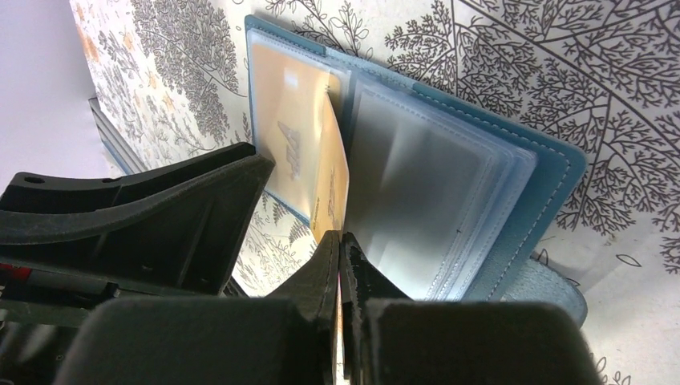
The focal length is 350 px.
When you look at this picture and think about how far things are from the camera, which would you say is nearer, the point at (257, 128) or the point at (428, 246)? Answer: the point at (428, 246)
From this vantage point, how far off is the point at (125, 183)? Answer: 18.8 centimeters
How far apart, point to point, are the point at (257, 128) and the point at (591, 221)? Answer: 15.9 centimeters
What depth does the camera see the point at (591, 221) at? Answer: 10.0 centimeters
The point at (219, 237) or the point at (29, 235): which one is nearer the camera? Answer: the point at (29, 235)
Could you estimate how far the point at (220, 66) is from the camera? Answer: 21.2 centimeters
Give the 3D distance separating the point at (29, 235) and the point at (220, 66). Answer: 13.2 centimeters
